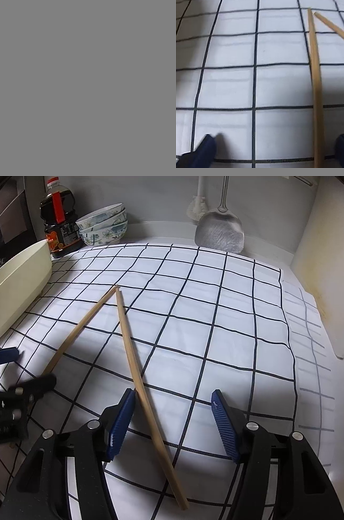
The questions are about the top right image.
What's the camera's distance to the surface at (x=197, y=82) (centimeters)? 14.6 centimeters
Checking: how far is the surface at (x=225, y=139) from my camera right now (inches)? 4.8 inches
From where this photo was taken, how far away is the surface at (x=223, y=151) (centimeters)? 11.7 centimeters
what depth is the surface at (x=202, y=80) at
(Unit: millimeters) 147 millimeters
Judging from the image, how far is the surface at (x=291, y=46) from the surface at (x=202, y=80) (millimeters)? 85 millimeters
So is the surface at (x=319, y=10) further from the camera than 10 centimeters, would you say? Yes
